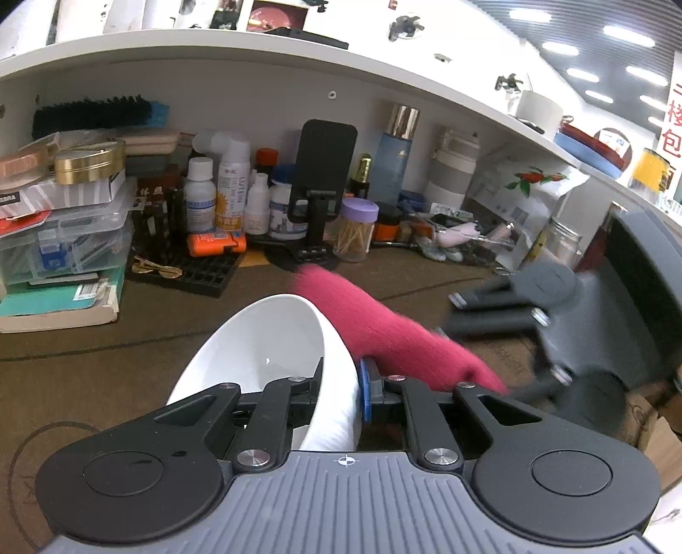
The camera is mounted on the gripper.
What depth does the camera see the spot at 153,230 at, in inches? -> 10.9 in
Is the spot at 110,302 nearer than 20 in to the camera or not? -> Yes
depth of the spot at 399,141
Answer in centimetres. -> 45.3 cm
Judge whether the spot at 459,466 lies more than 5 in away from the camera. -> No
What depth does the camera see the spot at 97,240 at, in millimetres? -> 216 mm
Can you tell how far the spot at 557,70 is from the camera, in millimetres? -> 3086 mm
